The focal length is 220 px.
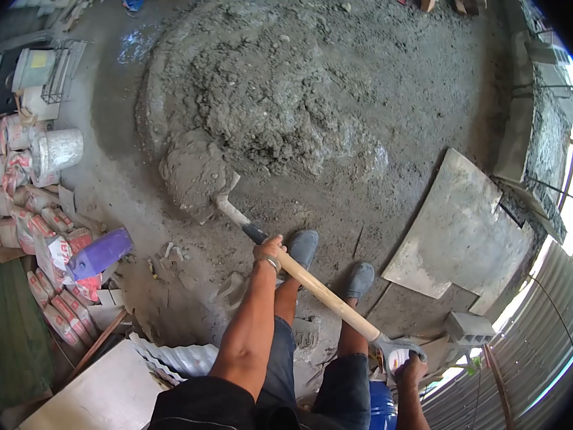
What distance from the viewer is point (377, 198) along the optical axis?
817 mm

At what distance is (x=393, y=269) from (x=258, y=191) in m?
0.677

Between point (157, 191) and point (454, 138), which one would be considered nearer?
point (454, 138)

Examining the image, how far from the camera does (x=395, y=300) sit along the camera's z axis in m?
0.960

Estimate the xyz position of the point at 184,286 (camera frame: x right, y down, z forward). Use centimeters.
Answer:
(-57.5, 40.1, 110.5)

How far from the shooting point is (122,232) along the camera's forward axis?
104.1 centimetres

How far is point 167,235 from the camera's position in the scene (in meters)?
1.037

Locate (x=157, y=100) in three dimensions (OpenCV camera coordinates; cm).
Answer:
(-51.3, -47.4, 69.4)

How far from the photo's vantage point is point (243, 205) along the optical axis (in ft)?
2.981

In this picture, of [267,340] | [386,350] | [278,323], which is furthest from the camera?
[278,323]

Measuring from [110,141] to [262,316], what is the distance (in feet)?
4.142

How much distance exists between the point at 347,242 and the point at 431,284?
0.514 meters

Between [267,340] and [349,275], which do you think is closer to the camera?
[267,340]

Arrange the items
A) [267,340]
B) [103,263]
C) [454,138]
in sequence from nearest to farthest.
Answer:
1. [267,340]
2. [454,138]
3. [103,263]

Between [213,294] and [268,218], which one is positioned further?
[213,294]

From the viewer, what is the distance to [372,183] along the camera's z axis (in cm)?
80.1

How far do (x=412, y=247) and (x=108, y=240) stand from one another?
61.31 inches

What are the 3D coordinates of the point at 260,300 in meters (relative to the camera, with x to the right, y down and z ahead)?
(-0.050, 0.169, 0.409)

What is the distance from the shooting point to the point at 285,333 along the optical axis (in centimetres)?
52.9

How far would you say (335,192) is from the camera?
83.5 centimetres

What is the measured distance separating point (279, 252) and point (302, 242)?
31.2 centimetres

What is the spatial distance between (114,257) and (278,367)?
1.088 metres

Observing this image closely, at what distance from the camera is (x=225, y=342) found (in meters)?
0.324
